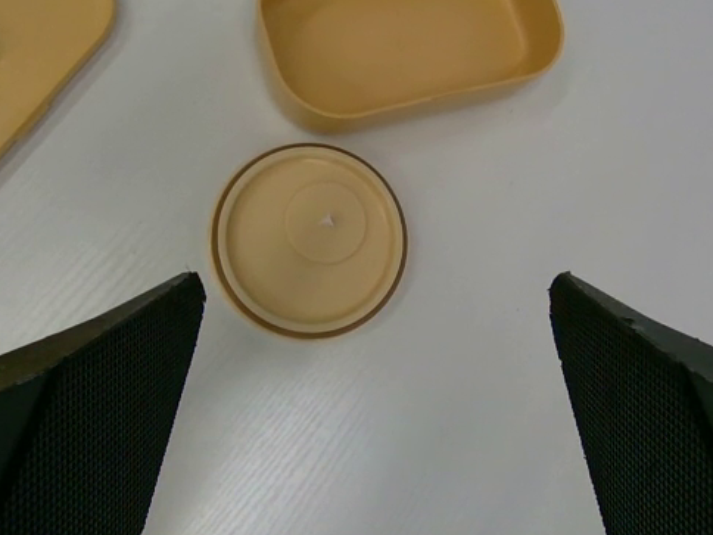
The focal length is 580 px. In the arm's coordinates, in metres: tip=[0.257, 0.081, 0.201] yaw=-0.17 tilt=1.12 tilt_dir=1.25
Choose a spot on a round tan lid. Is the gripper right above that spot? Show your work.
Round tan lid: at (310, 230)
Where the gripper would land: (279, 311)
Offset right in the picture ≈ 0.015 m
Offset up in the picture ≈ 0.045 m
Picture right, in the arm's axes = (cos(yaw), sin(yaw)) = (cos(-0.17), sin(-0.17)) = (0.986, -0.169)
Picture up, in the arm's axes = (-sin(yaw), cos(yaw)) = (0.169, 0.986)
Move = offset right · picture right + offset up · picture up = 0.015 · (0.986, -0.169) + 0.045 · (0.169, 0.986) = (0.022, 0.042) m
Target = tip + move = (0.257, 0.081) + (0.022, 0.042) = (0.279, 0.123) m
Distance to move = √(0.022² + 0.042²) = 0.047 m
Lined up (within 0.02 m)? 0.047 ≥ 0.02, so no
